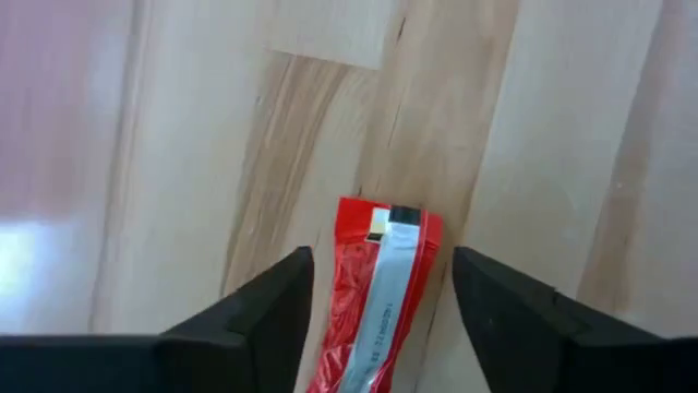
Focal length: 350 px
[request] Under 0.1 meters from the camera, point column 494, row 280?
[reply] Yes.
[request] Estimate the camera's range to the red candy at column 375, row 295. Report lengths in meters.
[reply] 0.112 meters.
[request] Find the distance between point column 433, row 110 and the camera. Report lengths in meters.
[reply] 0.126 meters.
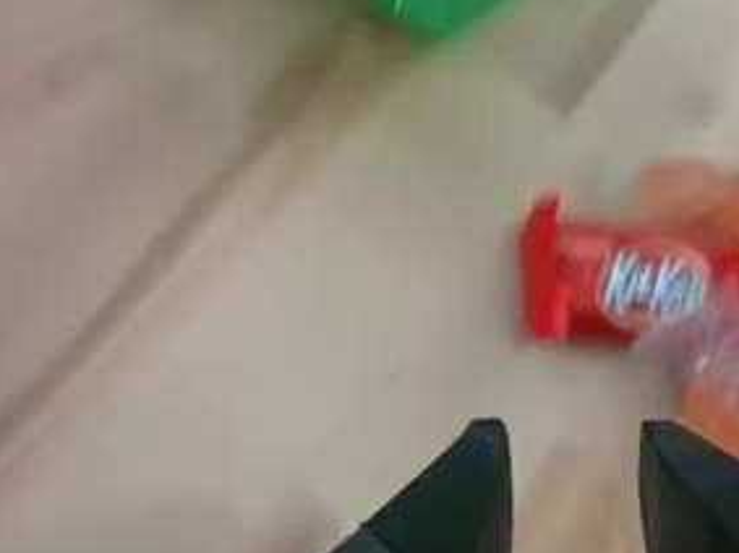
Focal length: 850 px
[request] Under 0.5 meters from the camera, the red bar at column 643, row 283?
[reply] Yes.
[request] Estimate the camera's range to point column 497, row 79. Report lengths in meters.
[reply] 0.238 meters.
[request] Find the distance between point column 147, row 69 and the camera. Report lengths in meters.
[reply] 0.207 meters.
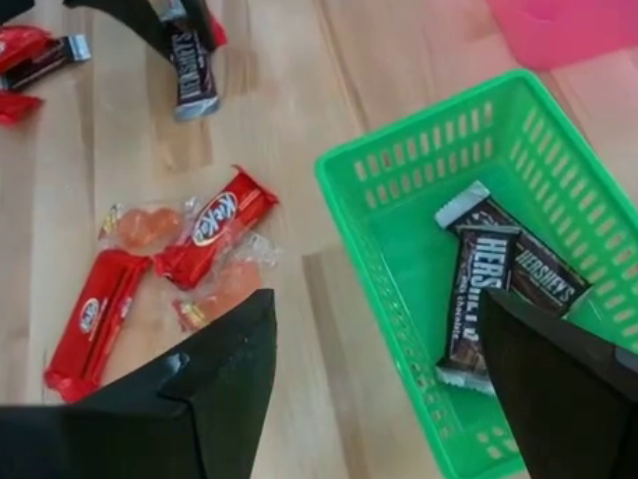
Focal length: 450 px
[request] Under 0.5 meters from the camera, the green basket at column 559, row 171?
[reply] Yes.
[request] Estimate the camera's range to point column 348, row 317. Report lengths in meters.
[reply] 0.244 meters.
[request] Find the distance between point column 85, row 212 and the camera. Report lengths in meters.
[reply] 0.313 meters.
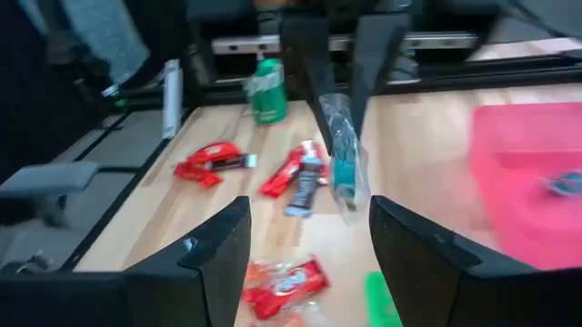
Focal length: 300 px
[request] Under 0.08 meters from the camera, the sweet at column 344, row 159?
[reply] No.
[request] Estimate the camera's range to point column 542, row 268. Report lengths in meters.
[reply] 0.268 meters.
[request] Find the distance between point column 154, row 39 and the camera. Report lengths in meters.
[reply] 3.253 meters.
